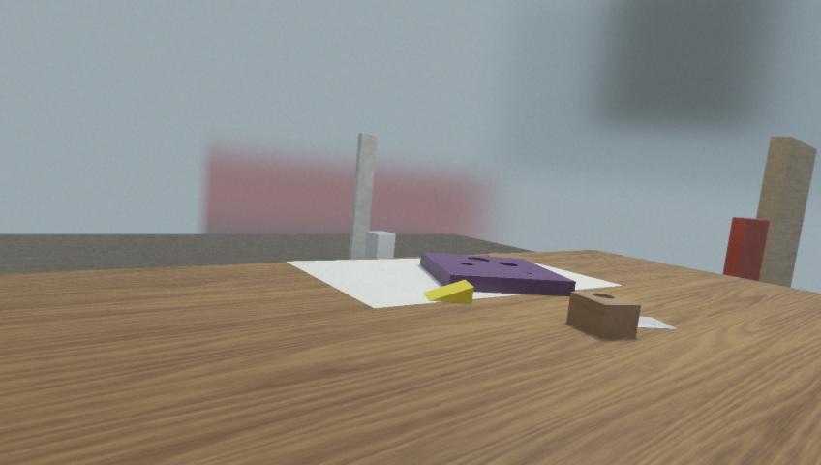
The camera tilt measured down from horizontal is 7°.
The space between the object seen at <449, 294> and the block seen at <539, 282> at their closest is 2.3 cm.
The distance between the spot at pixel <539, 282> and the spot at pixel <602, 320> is 20.1 cm.
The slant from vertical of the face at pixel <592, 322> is 0°.
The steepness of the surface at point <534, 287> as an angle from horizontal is 90°.
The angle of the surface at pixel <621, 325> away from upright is 0°.
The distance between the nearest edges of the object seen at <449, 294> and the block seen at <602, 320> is 12.7 cm.
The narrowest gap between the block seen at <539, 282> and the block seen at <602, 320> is 13.2 cm.
